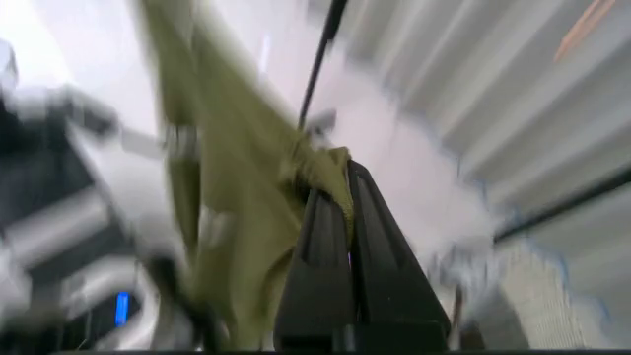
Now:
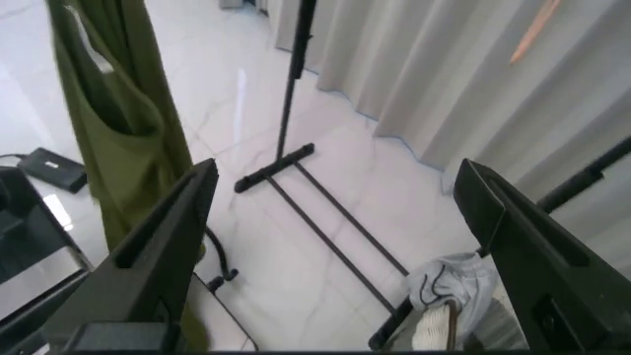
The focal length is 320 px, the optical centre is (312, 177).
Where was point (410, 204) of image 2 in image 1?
[426, 185]
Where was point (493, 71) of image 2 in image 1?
[534, 58]
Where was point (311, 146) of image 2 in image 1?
[333, 112]
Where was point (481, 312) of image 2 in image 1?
[486, 297]
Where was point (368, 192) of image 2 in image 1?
[385, 168]
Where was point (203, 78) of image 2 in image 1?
[231, 33]
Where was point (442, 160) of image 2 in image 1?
[463, 144]
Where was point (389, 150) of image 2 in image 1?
[412, 128]
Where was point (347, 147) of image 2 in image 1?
[369, 120]
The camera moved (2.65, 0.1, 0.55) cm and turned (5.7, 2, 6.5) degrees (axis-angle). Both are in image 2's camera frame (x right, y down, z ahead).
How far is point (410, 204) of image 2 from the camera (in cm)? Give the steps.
Same point in image 1: (426, 185)
Lens distortion: small
Corrected for the turn = (426, 185) rotated by (-5.7, -2, -6.5) degrees = (416, 204)
Disparity in x = 416 - 410 = 6 px, too small to triangulate
Depth by eye ~ 136.6 cm
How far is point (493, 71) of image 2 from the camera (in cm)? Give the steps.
Same point in image 1: (534, 58)
Lens distortion: small
Corrected for the turn = (534, 58) rotated by (-5.7, -2, -6.5) degrees = (499, 73)
Disparity in x = 499 - 493 = 6 px, too small to triangulate
Depth by eye ~ 111.5 cm
